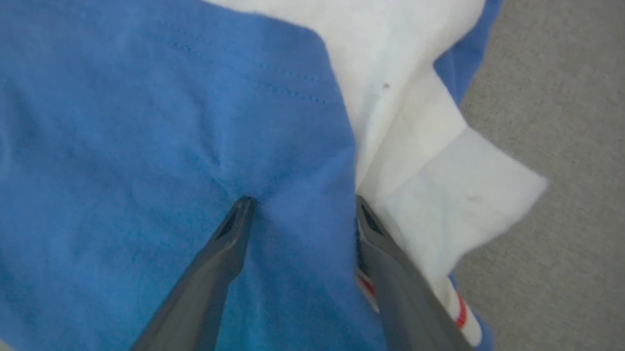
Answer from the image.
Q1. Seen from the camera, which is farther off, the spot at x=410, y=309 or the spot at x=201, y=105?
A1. the spot at x=201, y=105

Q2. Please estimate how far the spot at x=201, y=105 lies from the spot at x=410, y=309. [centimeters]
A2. 10.2 cm

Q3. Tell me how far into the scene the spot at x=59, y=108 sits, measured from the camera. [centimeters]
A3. 9.9 cm

